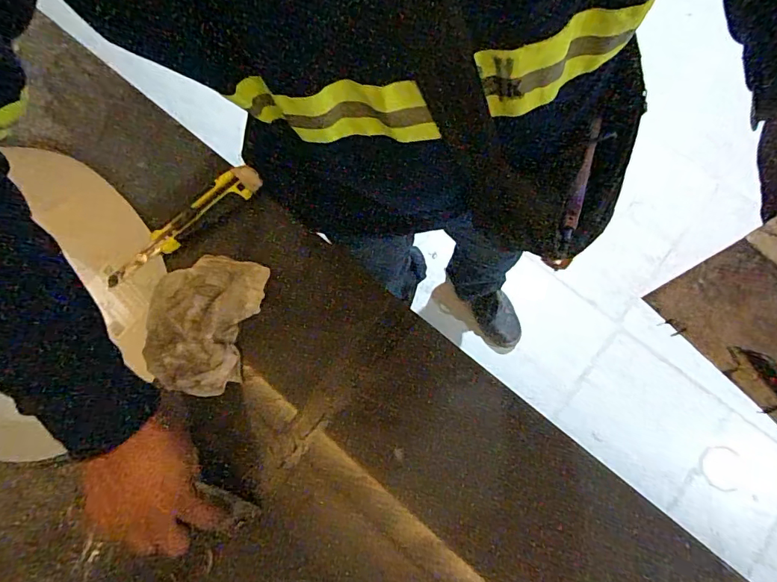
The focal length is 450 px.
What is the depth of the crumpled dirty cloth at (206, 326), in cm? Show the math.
Opposite edges: (219, 255), (181, 393)
True size parallel to the image plane ≈ 16.0 cm
Apparent size = √((219 − 181)² + (393 − 255)²) = 143 px
Depth = focal length × true size / apparent size = 450 × 16.0 / 143 = 50.3 cm
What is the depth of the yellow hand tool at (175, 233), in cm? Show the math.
Opposite edges: (108, 277), (257, 173)
True size parallel to the image plane ≈ 22.0 cm
Apparent size = √((257 − 108)² + (277 − 173)²) = 182 px
Depth = focal length × true size / apparent size = 450 × 22.0 / 182 = 54.4 cm
